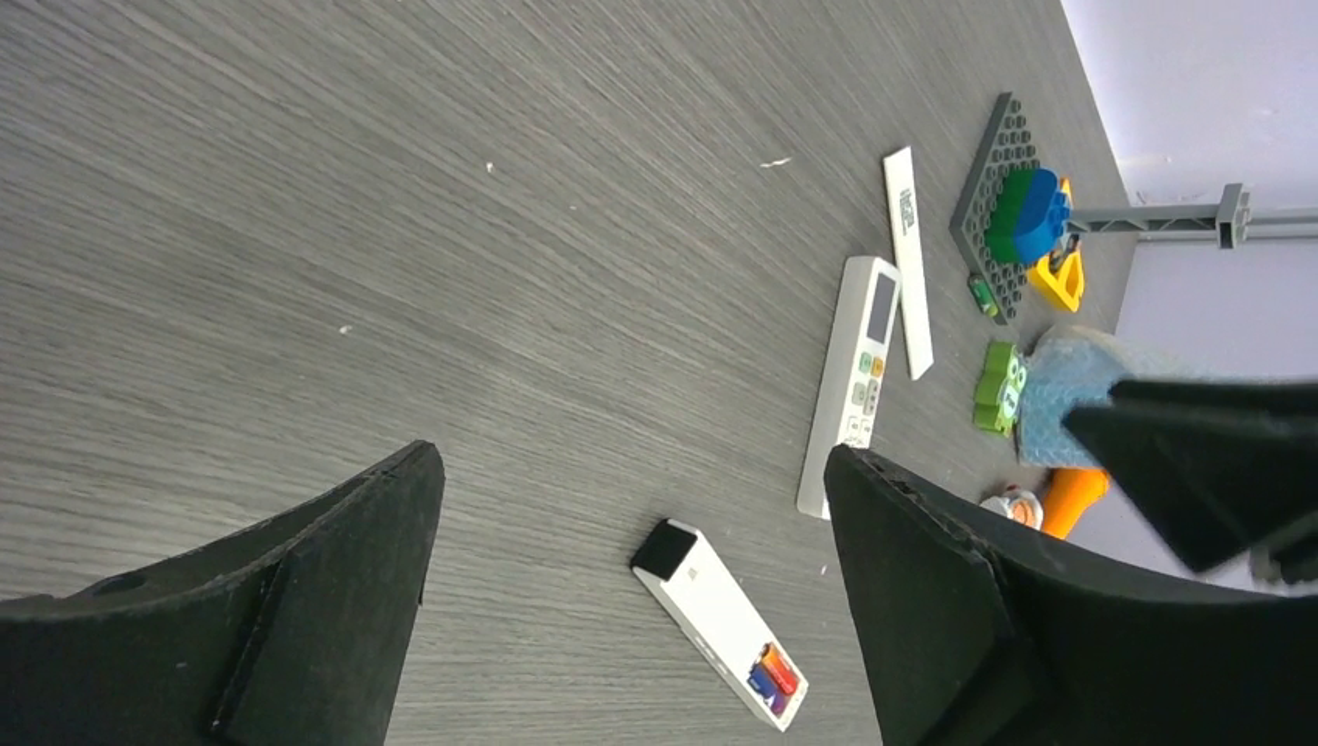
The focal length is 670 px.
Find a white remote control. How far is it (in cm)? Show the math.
Location: (871, 278)
Endpoints: (821, 382), (878, 394)
Span in pixels = √((878 − 821)² + (394 − 382)²) = 58 px
Real span ≈ 3.5 cm
Distance from the camera = focal length × real span ÷ span in pixels = 670 × 3.5 ÷ 58 = 40.4 cm
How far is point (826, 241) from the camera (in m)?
0.370
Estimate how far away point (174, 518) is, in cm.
17.8
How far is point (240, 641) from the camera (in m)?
0.071
